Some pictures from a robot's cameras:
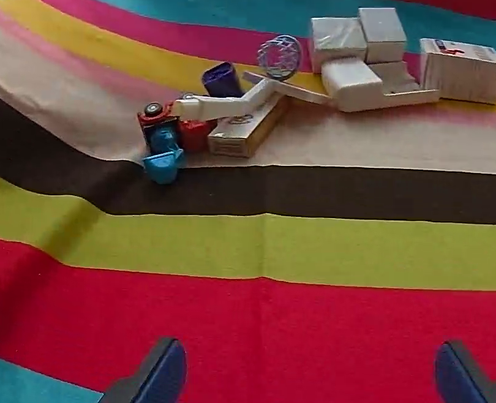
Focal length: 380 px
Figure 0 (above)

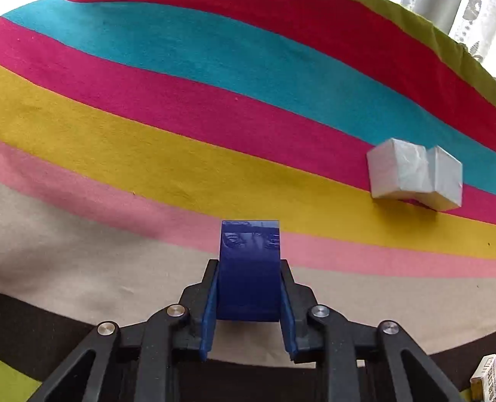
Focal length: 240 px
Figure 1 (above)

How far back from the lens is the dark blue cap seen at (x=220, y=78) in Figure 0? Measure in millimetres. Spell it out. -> Two hundred fifty-nine millimetres
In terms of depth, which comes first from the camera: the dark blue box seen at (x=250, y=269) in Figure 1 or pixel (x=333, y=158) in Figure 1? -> The dark blue box seen at (x=250, y=269) in Figure 1
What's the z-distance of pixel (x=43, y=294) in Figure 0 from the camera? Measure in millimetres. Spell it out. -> One hundred eighty-eight millimetres
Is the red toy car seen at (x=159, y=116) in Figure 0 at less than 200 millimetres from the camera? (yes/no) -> No
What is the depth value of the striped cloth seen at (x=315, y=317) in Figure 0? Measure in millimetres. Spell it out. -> One hundred fifty millimetres
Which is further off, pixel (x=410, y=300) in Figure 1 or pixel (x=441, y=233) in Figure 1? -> Pixel (x=441, y=233) in Figure 1
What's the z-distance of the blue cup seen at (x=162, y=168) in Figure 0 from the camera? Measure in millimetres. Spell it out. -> Two hundred thirty-three millimetres
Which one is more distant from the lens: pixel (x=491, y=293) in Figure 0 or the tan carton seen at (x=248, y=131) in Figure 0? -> The tan carton seen at (x=248, y=131) in Figure 0
